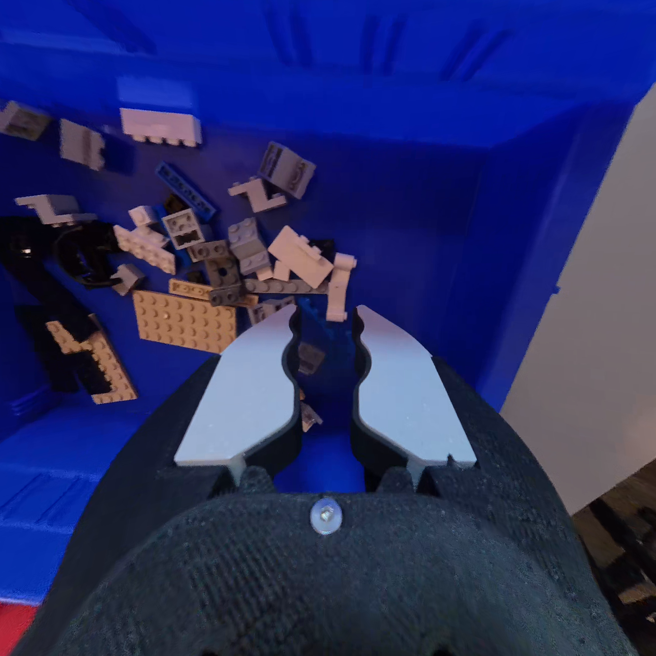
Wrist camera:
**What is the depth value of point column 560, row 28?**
6.0 cm.

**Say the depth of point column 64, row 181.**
14.3 cm.

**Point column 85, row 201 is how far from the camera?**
14.6 cm.

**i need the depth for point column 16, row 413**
17.7 cm.

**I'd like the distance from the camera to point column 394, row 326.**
11.1 cm.

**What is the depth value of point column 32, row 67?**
9.6 cm.

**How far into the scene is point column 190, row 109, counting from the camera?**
11.8 cm.

